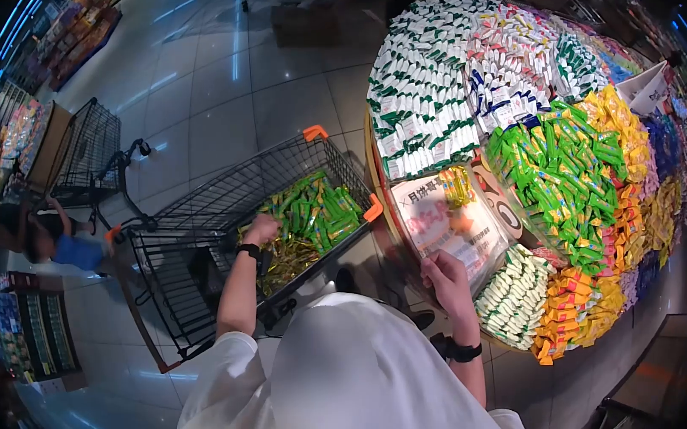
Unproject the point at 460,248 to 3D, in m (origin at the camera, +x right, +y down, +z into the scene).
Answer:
(0.357, 0.105, 0.735)

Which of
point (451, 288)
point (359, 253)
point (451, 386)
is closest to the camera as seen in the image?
point (451, 386)

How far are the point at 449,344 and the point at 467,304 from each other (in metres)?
0.091

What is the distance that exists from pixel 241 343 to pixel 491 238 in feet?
2.508

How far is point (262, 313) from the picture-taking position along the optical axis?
51.54 inches

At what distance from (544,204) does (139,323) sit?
3.803ft

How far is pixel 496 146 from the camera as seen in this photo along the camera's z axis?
1.943ft

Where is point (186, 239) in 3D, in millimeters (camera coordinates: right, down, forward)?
(-1030, 166, 1479)

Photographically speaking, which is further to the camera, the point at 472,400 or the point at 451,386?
the point at 451,386

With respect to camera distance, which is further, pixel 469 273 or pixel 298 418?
pixel 469 273

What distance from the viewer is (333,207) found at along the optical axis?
41.73 inches

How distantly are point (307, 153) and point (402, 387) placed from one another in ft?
2.860

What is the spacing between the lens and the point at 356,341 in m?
0.370

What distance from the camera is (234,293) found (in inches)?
18.28

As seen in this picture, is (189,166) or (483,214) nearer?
(483,214)

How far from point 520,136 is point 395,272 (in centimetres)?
107.3

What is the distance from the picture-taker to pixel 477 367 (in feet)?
1.258

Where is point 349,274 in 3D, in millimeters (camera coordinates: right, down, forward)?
(31, 343, 1459)

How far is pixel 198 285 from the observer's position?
807 millimetres

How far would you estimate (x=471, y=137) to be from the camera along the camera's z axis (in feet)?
2.126

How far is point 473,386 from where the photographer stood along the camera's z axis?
1.235 ft

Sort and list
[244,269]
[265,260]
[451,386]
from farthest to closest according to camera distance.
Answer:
[265,260] → [244,269] → [451,386]

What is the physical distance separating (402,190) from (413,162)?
0.115 metres
